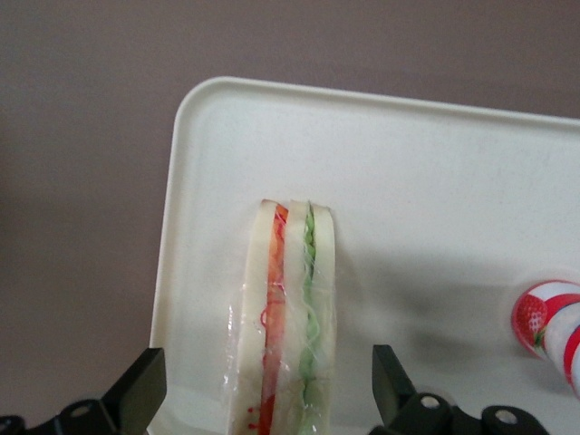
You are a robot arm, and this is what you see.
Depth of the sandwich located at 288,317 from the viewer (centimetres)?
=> About 17.5 cm from the camera.
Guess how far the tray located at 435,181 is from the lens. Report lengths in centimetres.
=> Maybe 21.7 cm.
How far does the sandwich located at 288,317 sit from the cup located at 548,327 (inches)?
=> The distance is about 5.4 in.
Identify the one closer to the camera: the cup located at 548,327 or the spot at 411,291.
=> The cup located at 548,327.
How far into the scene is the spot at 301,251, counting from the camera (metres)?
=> Depth: 0.191 m.
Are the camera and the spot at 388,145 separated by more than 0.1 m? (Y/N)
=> Y
